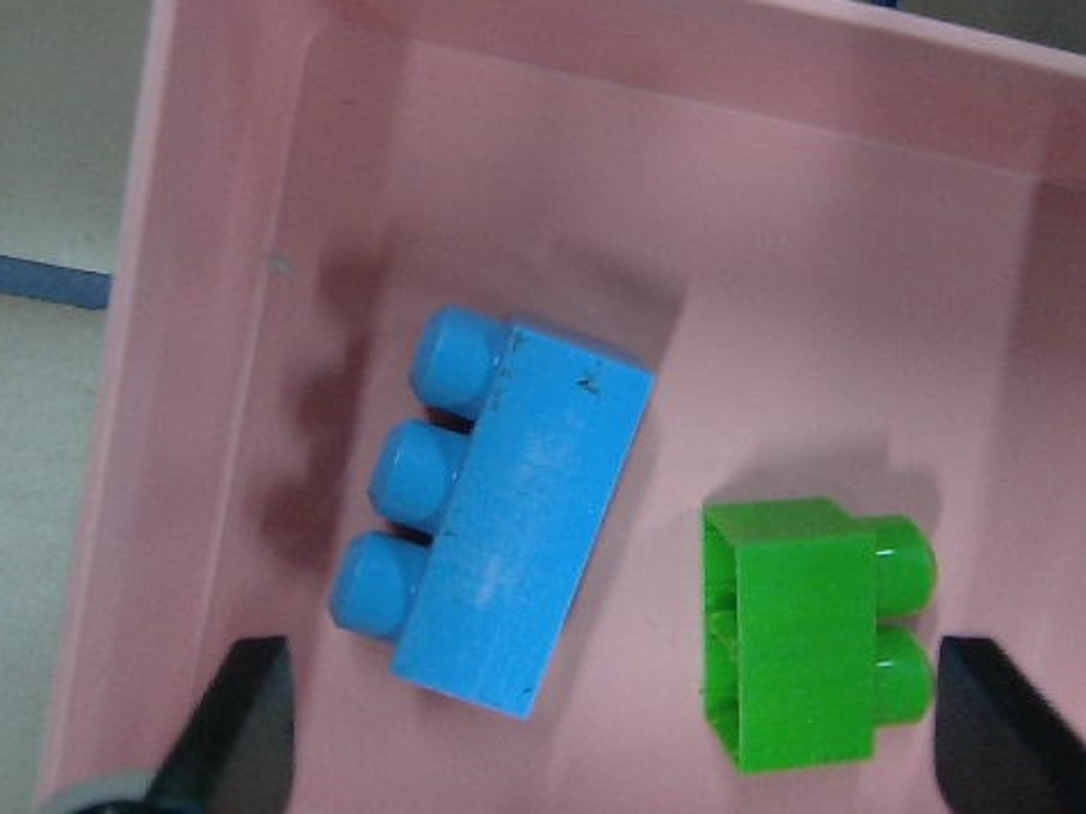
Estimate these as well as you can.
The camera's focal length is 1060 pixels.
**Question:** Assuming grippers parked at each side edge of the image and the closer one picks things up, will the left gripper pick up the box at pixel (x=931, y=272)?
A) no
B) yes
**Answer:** A) no

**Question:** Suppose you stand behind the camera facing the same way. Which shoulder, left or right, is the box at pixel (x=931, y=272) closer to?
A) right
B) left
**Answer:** A) right

